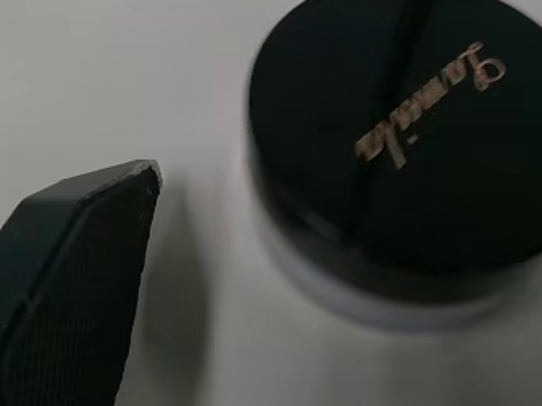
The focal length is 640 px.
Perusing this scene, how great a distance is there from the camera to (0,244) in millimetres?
69

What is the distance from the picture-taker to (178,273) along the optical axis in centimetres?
10.7

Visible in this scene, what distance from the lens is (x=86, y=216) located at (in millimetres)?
74

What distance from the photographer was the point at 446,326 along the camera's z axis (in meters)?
0.101

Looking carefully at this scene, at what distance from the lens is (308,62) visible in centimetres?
9.3

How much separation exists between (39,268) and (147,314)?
0.135 feet

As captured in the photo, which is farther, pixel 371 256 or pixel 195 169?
pixel 195 169

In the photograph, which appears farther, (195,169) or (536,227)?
(195,169)

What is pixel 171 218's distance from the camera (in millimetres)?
111

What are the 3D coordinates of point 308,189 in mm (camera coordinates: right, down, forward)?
(5, -2, 85)

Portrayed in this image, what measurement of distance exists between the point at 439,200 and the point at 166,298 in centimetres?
4.7

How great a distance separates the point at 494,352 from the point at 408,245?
3.0cm

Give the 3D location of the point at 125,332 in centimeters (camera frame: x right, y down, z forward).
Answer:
(-2.0, 1.7, 9.0)

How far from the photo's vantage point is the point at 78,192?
0.080m

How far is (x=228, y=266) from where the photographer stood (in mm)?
107

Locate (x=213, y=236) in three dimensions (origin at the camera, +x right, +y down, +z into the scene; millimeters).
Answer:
(-9, 5, 109)

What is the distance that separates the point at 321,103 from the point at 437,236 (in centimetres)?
2.5

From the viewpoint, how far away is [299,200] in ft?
0.279

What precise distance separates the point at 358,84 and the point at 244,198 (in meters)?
0.032
